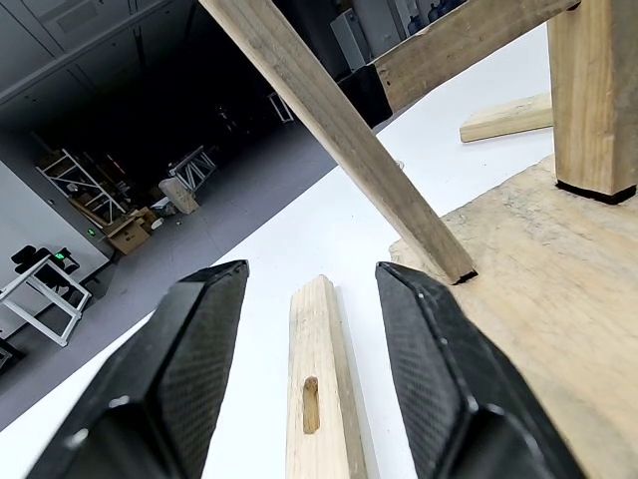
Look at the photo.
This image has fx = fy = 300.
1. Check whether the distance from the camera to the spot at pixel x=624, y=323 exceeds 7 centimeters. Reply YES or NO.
YES
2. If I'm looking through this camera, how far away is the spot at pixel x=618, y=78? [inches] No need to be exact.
The camera is 5 inches from the spot at pixel x=618, y=78.
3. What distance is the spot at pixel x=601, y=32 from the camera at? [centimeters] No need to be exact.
That's 13 centimeters.
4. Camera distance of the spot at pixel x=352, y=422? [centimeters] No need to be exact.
Roughly 16 centimeters.
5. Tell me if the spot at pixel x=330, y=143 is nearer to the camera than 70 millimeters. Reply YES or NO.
NO
